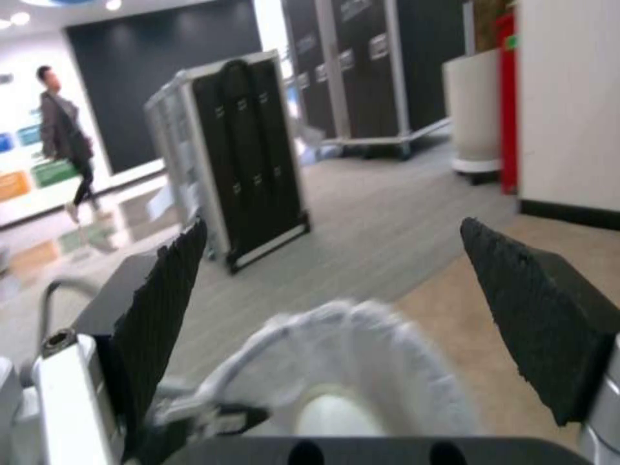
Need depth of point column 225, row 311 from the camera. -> 1.22 m
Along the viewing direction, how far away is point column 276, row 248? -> 1.57 m
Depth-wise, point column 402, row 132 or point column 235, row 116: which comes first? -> point column 235, row 116
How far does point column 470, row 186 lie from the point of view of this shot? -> 1.45 m
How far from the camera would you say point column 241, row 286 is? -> 1.36 m
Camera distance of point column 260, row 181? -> 1.47 m
